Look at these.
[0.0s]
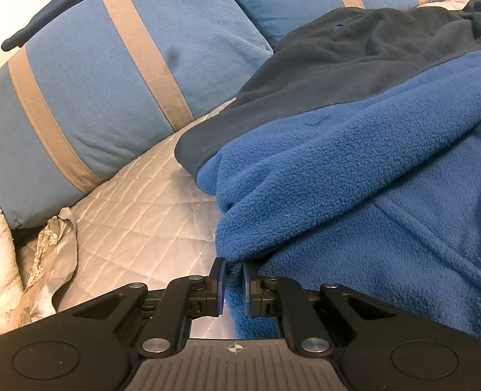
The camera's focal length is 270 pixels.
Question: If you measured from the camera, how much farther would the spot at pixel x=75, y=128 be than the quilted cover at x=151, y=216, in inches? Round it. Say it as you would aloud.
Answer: Three inches.

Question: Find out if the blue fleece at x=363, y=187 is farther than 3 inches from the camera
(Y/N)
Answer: Y.

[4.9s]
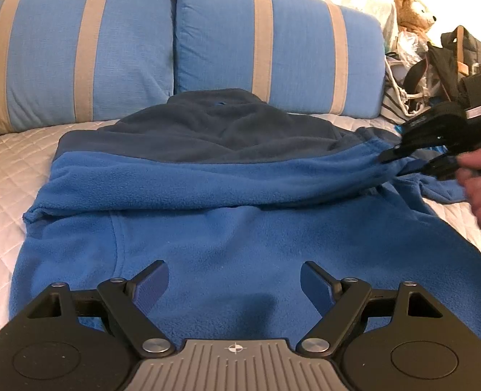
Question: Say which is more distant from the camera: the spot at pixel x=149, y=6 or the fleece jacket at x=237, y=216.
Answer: The spot at pixel x=149, y=6.

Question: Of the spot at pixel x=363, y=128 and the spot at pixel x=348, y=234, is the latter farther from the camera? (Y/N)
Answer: N.

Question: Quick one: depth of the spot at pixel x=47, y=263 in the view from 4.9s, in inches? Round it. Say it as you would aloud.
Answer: Seven inches.

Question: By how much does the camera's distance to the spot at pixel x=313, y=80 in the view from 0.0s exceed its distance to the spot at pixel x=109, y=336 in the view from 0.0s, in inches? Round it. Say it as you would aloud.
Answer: Eight inches.

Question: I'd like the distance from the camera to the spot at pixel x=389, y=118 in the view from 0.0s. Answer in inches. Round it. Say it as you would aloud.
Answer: Five inches.

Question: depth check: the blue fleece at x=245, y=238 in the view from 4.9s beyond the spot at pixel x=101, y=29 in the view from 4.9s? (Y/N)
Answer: N.

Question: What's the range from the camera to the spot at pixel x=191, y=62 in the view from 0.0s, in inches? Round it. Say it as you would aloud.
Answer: Fifteen inches.

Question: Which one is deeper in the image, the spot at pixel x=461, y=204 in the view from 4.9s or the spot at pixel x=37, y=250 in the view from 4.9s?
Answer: The spot at pixel x=461, y=204 in the view from 4.9s.

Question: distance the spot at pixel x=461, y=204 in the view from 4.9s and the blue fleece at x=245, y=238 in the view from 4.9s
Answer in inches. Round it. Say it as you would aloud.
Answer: Seventeen inches.

